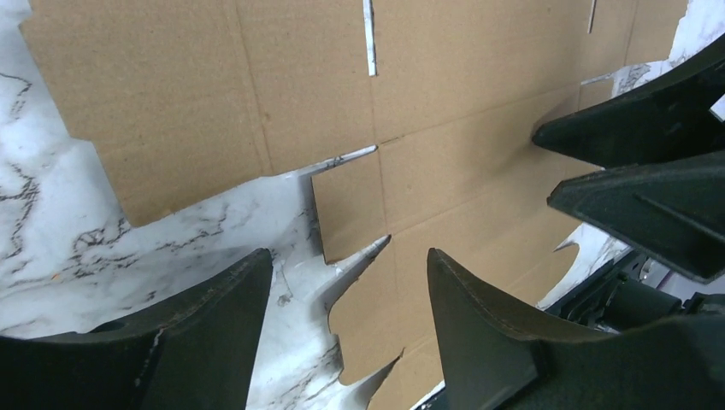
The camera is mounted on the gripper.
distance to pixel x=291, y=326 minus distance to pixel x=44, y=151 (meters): 0.073
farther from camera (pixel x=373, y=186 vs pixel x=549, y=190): pixel x=549, y=190
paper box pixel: x=479, y=102
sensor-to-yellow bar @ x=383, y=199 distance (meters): not in the image
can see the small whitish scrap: false
